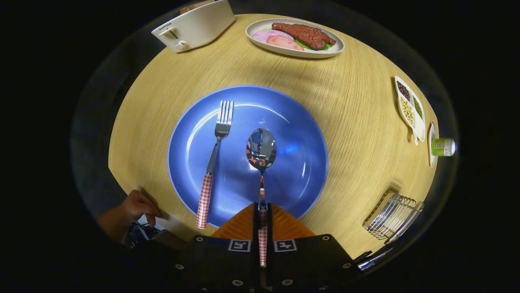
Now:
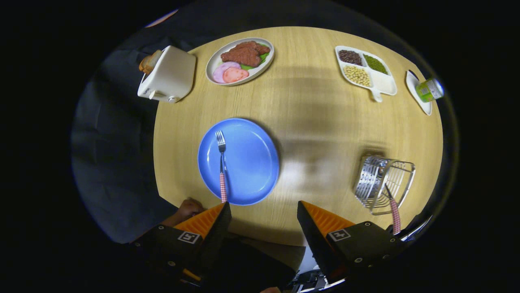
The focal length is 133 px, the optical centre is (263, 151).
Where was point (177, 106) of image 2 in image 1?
[179, 56]
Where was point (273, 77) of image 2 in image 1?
[333, 69]
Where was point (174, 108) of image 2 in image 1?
[173, 58]
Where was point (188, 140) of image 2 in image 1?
[168, 103]
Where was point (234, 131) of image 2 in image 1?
[256, 110]
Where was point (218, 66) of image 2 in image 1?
[264, 30]
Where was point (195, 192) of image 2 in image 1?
[152, 184]
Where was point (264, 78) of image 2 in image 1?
[321, 64]
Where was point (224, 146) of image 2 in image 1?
[227, 128]
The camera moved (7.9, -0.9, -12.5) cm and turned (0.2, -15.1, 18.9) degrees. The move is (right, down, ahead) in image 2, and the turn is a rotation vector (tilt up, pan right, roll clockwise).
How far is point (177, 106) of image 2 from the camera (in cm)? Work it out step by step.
Match in image 1: (179, 56)
Lens distortion: too large to triangulate
Depth by eye ≈ 37.4 cm
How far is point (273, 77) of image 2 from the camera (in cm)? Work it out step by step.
Match in image 1: (333, 69)
Lens distortion: too large to triangulate
Depth by eye ≈ 26.1 cm
